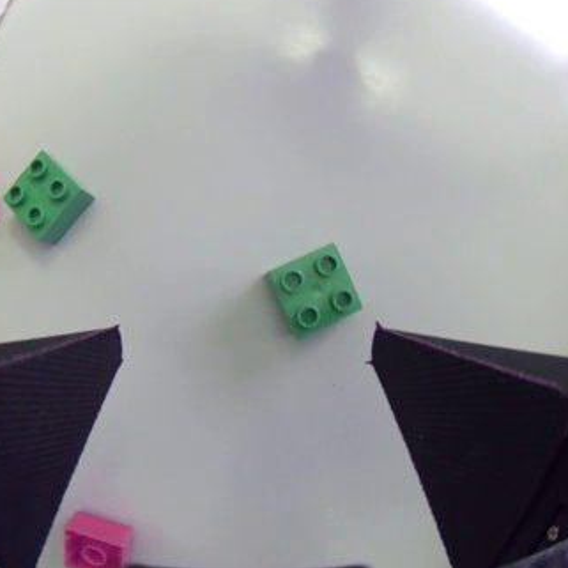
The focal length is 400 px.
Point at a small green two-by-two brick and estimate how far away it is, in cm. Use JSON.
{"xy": [315, 287], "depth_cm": 16.3}
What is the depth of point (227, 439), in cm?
17.1
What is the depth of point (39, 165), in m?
0.17
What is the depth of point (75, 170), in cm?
18.9
